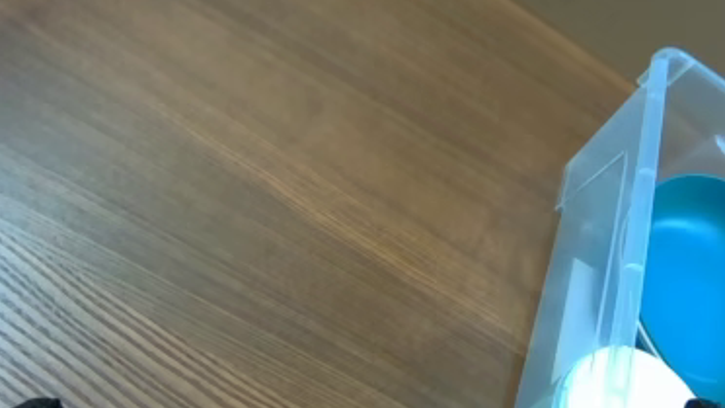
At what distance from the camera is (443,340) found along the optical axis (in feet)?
1.450

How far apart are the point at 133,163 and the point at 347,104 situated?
17.8 centimetres

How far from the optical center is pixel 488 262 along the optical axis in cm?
49.2

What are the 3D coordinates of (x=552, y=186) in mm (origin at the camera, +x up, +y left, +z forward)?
(16, -170, 562)

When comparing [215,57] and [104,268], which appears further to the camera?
[215,57]

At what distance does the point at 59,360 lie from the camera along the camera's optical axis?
0.345 meters

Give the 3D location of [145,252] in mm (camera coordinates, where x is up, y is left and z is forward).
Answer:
(-30, 134, 392)

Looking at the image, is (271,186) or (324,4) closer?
(271,186)

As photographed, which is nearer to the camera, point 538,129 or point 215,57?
point 215,57

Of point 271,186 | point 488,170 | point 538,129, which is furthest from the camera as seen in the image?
point 538,129

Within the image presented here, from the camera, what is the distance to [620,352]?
1.071ft

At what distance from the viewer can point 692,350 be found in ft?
1.630

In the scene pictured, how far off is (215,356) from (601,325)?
0.749 feet

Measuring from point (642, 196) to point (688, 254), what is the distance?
176mm

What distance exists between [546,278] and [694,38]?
32.4cm

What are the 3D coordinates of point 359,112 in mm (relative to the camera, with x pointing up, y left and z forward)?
(75, 2, 518)

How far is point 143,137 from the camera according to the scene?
0.431 m

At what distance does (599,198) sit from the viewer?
471 millimetres

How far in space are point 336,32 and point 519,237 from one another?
236 mm

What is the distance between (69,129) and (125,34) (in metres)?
0.095

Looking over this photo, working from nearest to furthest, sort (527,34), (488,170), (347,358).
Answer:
(347,358), (488,170), (527,34)

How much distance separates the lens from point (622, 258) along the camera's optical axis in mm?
365

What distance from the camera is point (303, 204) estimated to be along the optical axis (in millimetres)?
453
